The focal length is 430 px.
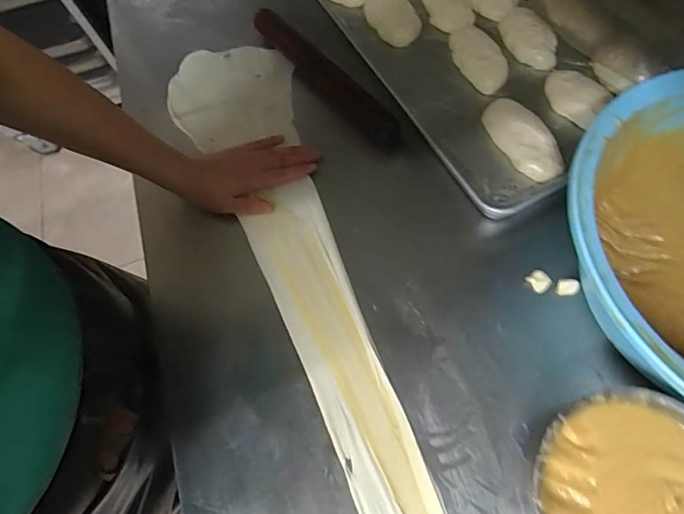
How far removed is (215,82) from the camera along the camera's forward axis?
68.0 centimetres

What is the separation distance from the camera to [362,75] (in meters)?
0.581

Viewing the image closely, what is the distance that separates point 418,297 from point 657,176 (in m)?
0.312

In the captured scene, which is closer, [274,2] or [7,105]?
[7,105]

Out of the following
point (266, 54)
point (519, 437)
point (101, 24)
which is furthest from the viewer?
point (101, 24)

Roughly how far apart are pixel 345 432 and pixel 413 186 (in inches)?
11.73

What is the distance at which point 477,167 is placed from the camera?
0.524 metres

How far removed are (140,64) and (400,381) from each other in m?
0.759

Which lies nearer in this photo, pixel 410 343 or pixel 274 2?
pixel 410 343

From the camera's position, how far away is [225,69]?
2.260 ft

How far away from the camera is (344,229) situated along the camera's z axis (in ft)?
1.750

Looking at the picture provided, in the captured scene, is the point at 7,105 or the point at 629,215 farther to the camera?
the point at 629,215

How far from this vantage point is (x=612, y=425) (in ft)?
1.137

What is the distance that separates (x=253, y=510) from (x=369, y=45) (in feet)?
2.039

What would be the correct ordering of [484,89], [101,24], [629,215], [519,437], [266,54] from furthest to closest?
1. [101,24]
2. [266,54]
3. [484,89]
4. [629,215]
5. [519,437]

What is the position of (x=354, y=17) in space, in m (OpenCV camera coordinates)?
(0.022, -0.406, 0.702)

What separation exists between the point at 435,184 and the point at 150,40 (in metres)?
0.604

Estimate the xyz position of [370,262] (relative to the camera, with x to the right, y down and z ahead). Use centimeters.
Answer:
(3.6, 0.5, 50.8)

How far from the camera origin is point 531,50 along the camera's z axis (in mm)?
568

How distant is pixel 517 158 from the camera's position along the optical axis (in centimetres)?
51.5

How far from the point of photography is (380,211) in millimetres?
545

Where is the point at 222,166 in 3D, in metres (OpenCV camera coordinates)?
(-0.147, -0.116, 0.557)

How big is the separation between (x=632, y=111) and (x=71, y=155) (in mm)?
2078
